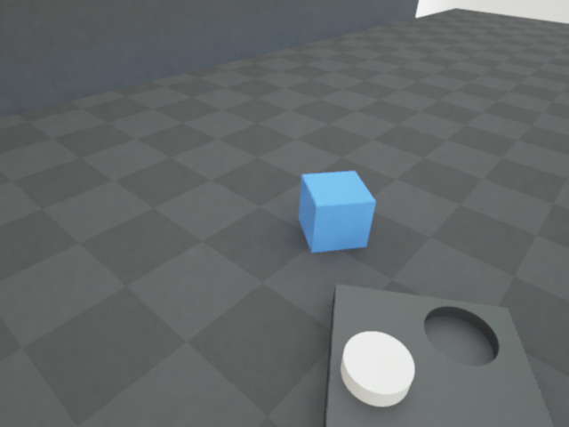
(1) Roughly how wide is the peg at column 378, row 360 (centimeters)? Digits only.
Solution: 3.1
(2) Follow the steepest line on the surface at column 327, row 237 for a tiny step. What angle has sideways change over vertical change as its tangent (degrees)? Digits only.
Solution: 0
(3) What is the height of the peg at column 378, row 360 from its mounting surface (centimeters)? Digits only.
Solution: 1.0
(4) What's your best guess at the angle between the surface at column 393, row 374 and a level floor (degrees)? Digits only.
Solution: 0
